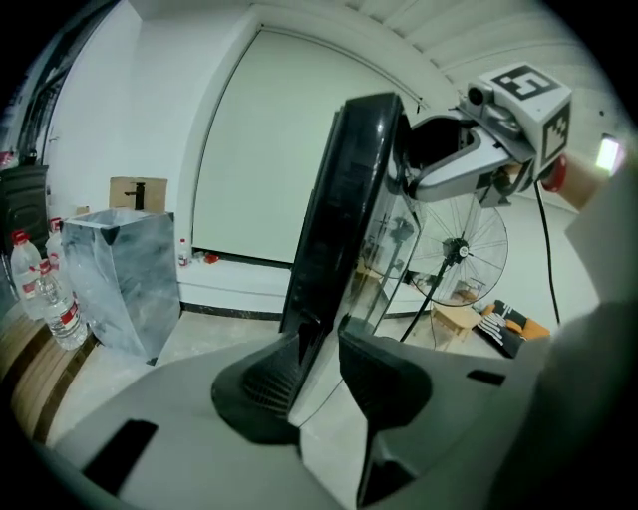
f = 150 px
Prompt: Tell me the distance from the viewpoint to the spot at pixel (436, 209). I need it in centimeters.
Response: 159.4

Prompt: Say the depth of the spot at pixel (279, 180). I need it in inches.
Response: 41.6

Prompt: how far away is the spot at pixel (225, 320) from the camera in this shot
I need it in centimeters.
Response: 110.0

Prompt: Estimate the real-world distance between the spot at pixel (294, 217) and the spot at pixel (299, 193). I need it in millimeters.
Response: 195

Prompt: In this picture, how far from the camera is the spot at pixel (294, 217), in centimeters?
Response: 118.8

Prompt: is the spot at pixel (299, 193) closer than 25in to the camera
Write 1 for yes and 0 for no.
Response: 0

